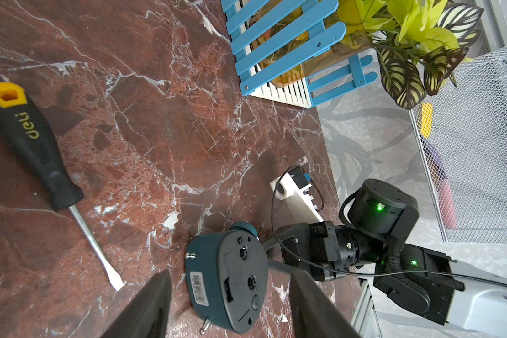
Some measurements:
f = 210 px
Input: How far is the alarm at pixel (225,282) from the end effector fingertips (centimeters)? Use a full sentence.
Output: Distance from the claw tips to the alarm at pixel (225,282) is estimated at 11.1 cm.
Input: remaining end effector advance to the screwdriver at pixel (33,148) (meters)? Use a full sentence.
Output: Measured along the approach axis, the fingertips are short of the screwdriver at pixel (33,148) by 0.068 m.
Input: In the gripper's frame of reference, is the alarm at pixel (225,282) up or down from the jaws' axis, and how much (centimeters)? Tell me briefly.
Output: It's 9.1 cm down in the gripper's frame.
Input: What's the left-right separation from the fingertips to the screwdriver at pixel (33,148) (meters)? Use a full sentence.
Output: Seen from the wrist camera, the screwdriver at pixel (33,148) is offset from the fingertips by 0.131 m left.
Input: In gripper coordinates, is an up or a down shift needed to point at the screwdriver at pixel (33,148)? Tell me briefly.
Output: The gripper should go up.
